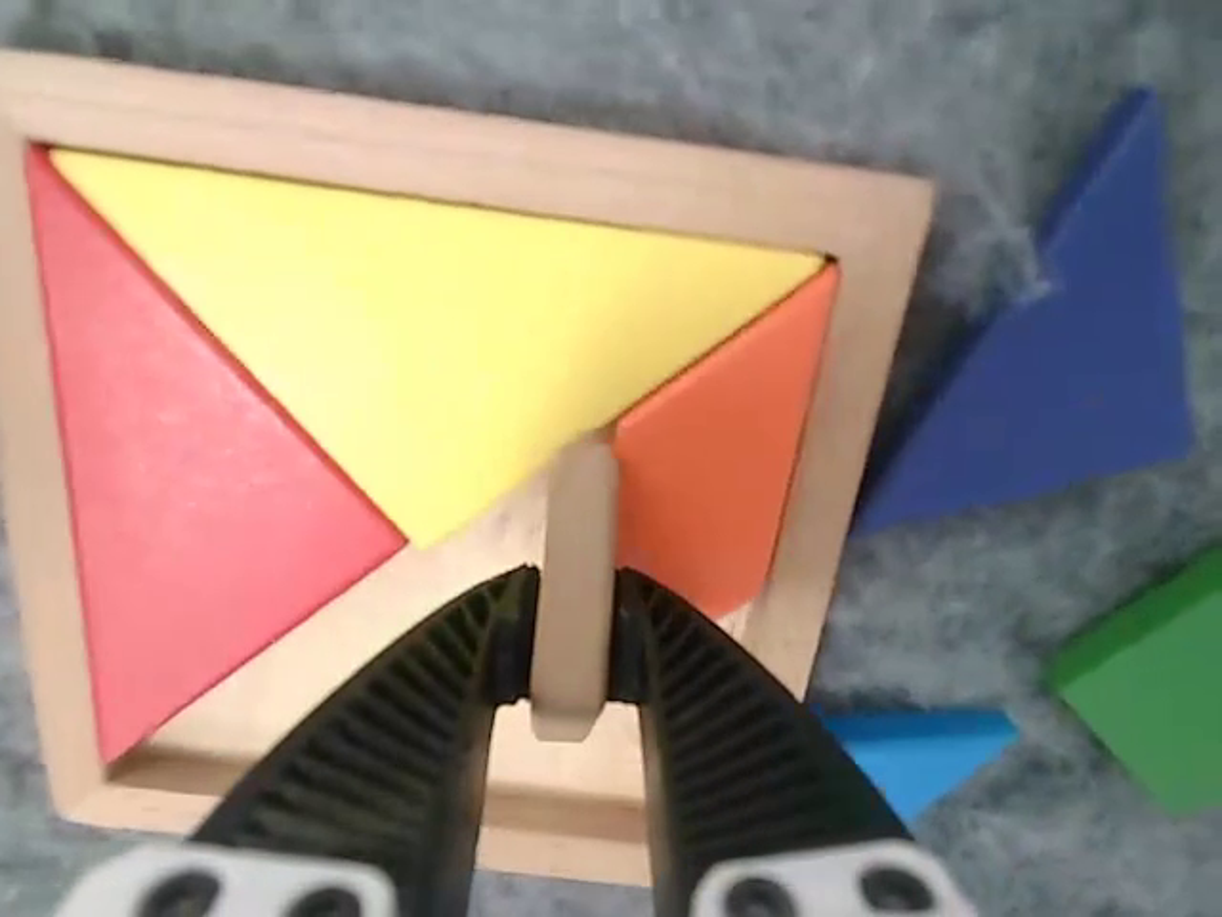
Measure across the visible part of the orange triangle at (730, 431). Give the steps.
Actual size ≈ 2.4 cm
Opposite edges: (635, 408), (798, 448)
Size in the image = sqrt((798 - 635)^2 + (448 - 408)^2) = 168 px
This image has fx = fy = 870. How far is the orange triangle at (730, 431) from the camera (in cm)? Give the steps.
Distance = focal length * actual size / size in the image = 870 * 2.4 / 168 = 12.4 cm
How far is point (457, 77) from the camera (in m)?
0.115
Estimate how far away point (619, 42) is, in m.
0.113
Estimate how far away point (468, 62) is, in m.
0.114
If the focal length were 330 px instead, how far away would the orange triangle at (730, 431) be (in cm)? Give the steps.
Distance = focal length * actual size / size in the image = 330 * 2.4 / 168 = 4.7 cm
